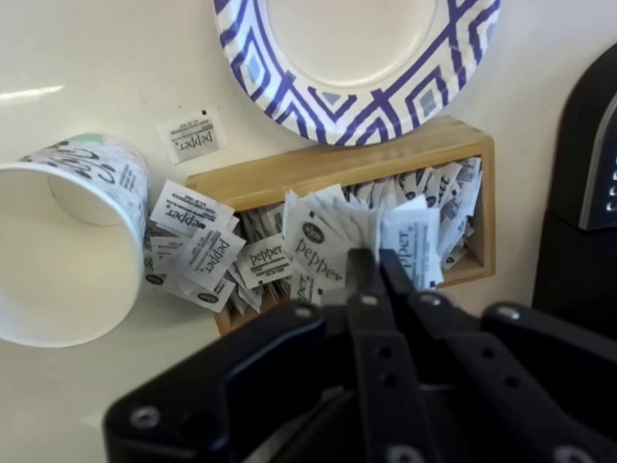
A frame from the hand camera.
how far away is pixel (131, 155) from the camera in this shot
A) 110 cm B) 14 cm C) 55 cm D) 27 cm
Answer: D)
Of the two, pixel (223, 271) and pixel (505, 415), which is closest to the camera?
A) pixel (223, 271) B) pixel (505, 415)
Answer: B)
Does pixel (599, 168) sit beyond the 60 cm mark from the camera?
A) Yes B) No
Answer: B)
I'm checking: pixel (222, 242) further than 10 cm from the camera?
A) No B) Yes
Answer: B)
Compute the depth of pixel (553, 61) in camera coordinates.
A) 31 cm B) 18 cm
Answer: A)
